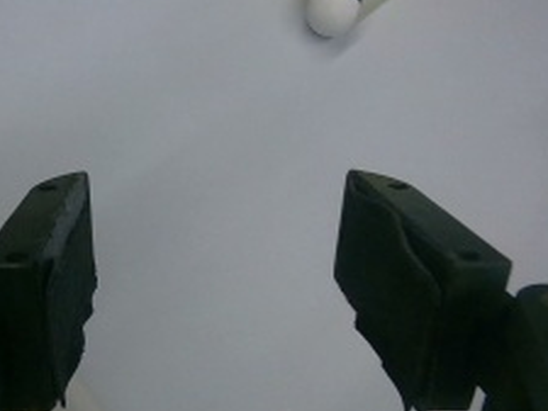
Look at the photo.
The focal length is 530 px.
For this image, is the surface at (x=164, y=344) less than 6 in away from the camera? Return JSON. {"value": false}
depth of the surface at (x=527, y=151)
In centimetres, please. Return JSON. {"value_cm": 32.2}
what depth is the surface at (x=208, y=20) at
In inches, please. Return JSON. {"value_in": 11.6}
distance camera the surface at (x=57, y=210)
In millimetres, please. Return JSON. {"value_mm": 87}
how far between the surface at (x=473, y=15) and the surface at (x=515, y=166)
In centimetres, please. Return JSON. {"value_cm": 9.5}
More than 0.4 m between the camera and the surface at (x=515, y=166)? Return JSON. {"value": false}
